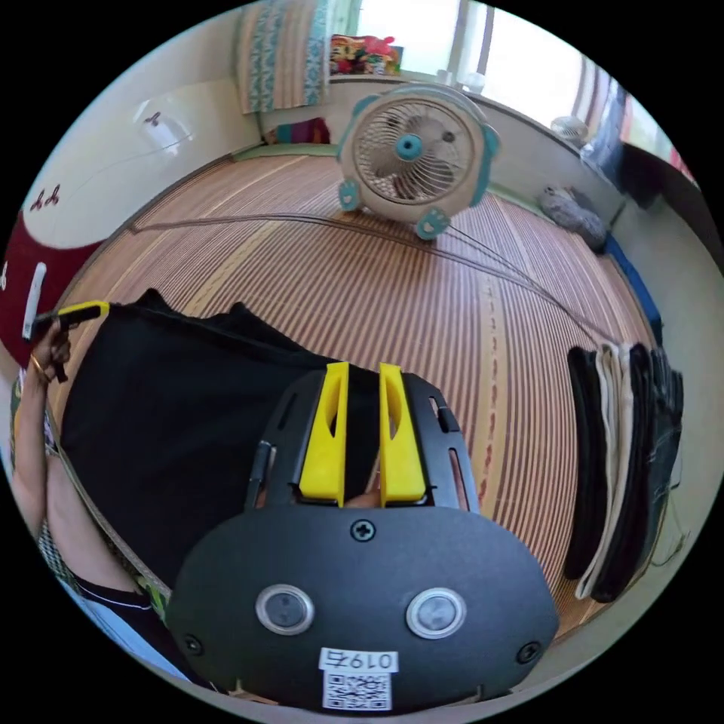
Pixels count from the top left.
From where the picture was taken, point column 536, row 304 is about 0.50 meters away.
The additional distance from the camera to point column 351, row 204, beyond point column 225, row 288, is 0.14 meters.
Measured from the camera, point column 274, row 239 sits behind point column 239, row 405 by 0.21 meters.
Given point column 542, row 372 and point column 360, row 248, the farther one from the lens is point column 360, row 248.
